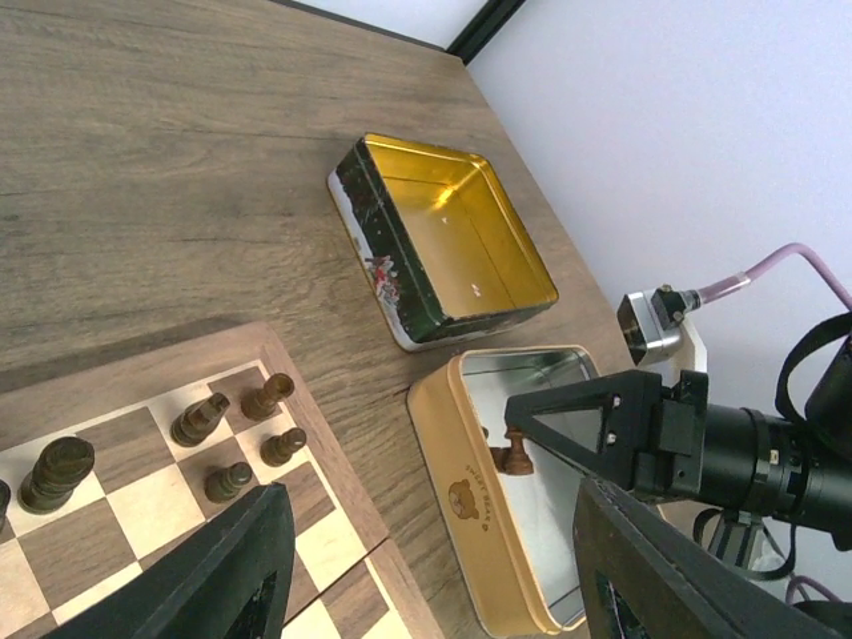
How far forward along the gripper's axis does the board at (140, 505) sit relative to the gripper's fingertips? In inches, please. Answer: 3.8 inches.
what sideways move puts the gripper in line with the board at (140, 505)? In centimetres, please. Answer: Left 12.5 centimetres.
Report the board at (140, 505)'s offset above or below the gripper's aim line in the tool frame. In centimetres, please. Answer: Down 9.2 centimetres.
